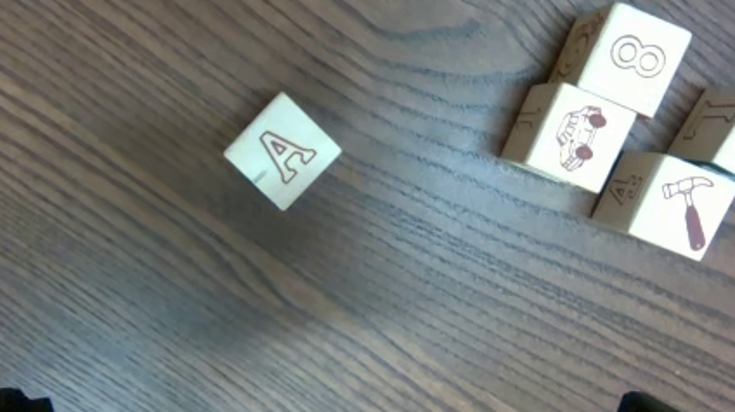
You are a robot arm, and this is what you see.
### If this photo were flipped horizontally, left to right, would the cream cube at <571, 130> be on the right or left side of the lettered cube at <281, 153>?
left

### Explaining to a person looking back at the camera: is the lettered cube at <281, 153> on their right or left relative to the cream cube at <571, 130>?
right

